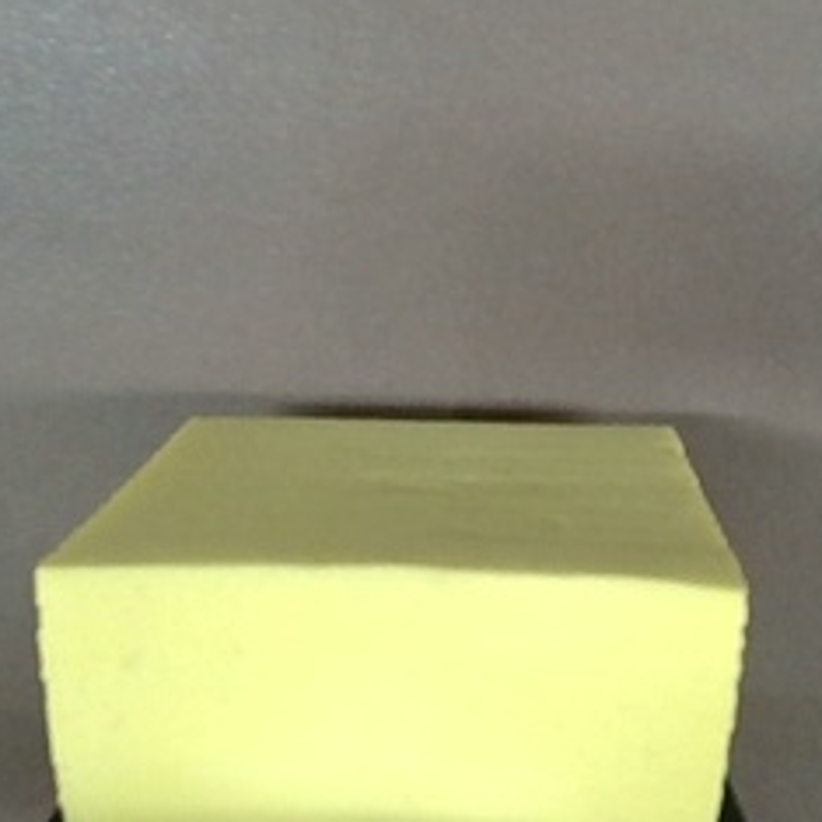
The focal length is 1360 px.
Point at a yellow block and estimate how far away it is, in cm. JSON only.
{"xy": [393, 683], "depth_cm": 11.9}
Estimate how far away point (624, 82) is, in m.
0.190
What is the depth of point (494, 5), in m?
0.189
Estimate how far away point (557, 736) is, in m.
0.120
